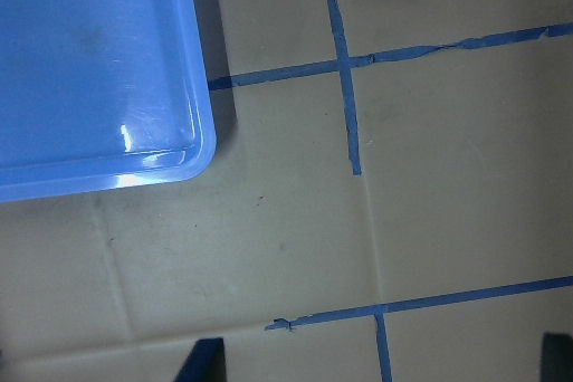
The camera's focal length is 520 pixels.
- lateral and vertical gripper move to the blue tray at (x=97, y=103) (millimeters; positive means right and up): (-230, +80)
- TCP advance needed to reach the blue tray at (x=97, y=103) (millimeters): 308
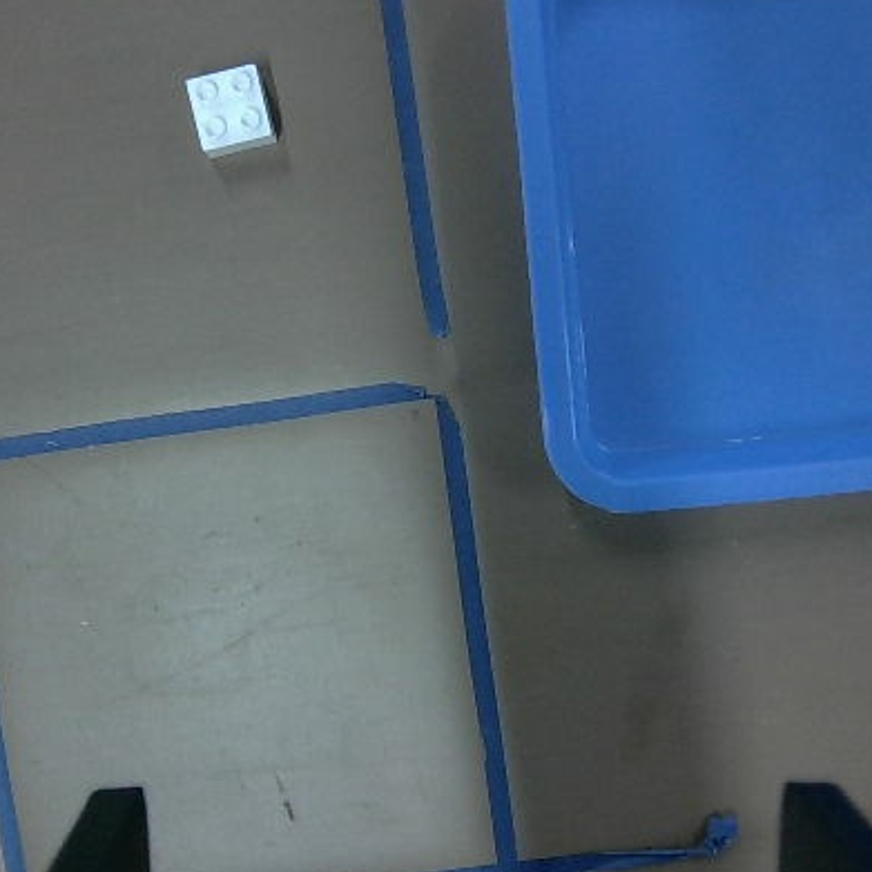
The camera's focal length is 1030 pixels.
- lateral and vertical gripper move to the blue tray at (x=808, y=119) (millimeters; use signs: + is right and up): (+178, +163)
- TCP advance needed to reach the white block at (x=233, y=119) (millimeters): 327
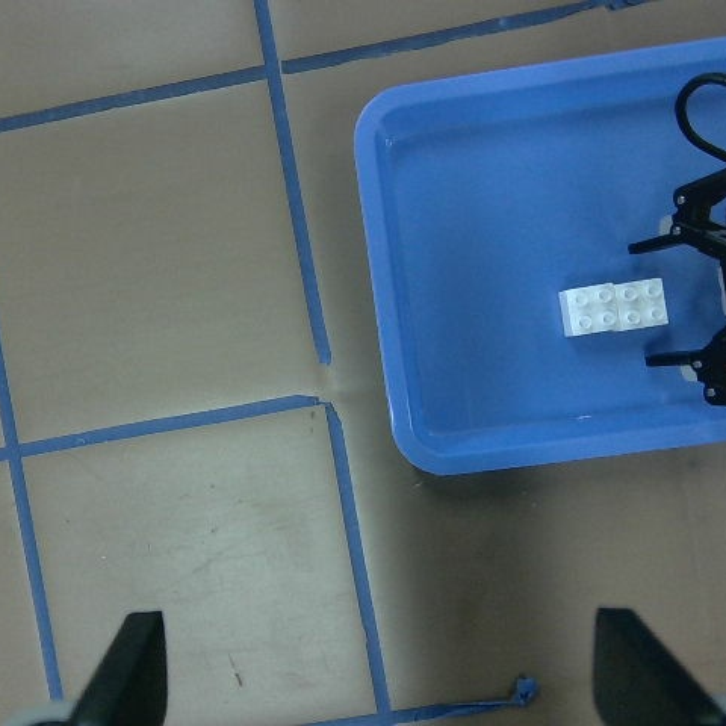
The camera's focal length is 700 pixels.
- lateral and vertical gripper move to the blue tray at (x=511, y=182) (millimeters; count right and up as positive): (+118, +152)
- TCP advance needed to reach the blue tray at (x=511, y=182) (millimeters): 358
